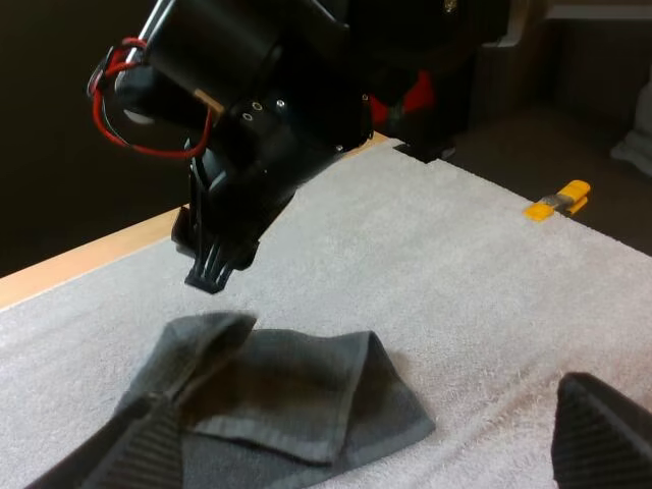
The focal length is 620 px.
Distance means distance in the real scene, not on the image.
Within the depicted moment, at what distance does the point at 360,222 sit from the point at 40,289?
354 millimetres

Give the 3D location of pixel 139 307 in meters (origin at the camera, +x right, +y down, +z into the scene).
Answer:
(-0.196, 0.051, 0.613)

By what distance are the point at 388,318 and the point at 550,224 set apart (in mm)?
263

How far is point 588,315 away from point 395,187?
1.032ft

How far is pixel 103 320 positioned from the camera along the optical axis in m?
0.601

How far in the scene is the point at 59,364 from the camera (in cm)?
55.6

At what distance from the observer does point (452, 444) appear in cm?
46.6

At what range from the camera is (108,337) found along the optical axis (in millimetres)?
582

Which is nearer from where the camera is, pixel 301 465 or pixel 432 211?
pixel 301 465

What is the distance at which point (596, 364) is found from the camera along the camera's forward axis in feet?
1.741

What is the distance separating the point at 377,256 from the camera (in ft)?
2.229

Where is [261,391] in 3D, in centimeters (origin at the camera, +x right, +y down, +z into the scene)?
(-6.4, 11.3, 51.6)

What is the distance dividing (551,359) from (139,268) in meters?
0.421

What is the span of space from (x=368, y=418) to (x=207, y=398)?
13.3cm

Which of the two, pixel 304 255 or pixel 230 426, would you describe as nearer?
pixel 230 426

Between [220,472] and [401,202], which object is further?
[401,202]

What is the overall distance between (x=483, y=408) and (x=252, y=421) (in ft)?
0.601

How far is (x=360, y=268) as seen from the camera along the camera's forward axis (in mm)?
659

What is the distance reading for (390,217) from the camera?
750 millimetres

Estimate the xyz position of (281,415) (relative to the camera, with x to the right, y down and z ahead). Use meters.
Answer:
(-0.045, 0.127, 0.495)

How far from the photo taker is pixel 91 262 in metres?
0.675
